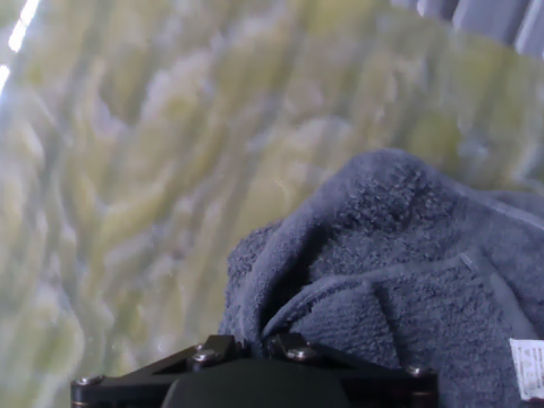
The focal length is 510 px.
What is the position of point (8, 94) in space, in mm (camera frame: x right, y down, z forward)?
(-167, -69, 323)

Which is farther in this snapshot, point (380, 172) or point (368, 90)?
point (368, 90)

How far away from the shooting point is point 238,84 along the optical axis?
1.028 feet

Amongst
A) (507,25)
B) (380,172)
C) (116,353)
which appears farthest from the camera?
(116,353)

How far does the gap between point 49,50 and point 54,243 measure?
121 millimetres

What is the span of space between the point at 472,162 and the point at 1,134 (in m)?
0.292

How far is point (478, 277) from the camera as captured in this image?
0.780 feet

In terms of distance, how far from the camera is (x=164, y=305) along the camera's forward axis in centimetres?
32.3

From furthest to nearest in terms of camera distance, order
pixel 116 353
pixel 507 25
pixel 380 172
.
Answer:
pixel 116 353
pixel 507 25
pixel 380 172

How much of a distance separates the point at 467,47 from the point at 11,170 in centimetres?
29.0

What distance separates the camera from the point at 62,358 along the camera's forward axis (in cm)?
32.8

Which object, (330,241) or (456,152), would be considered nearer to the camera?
(330,241)

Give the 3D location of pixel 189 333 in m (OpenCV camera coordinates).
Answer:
(-0.052, 0.082, 0.323)

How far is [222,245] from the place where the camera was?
318mm

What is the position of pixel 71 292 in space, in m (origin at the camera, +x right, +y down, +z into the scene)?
(-0.128, 0.057, 0.326)

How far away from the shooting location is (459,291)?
23.6 centimetres

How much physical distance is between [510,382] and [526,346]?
0.059 feet

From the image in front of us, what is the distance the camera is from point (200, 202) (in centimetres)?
31.8

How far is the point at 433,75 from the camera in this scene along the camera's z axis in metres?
0.306

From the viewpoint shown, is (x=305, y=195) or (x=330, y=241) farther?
(x=305, y=195)

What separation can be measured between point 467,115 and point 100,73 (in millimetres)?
225

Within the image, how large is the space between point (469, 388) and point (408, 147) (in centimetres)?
13.9

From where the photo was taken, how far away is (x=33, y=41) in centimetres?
32.0
